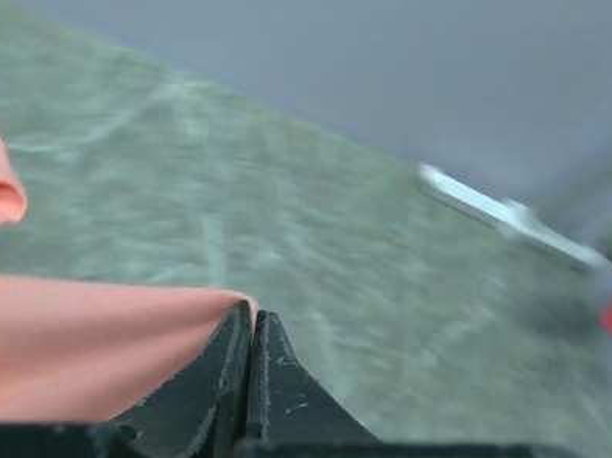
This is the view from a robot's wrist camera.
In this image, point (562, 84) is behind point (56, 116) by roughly 19 cm.
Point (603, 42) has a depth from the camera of 67 cm.
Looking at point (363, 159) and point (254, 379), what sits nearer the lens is point (254, 379).
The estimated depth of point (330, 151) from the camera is 74 cm.
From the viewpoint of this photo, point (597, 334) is 92 cm away.
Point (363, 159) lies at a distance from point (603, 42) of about 29 cm.
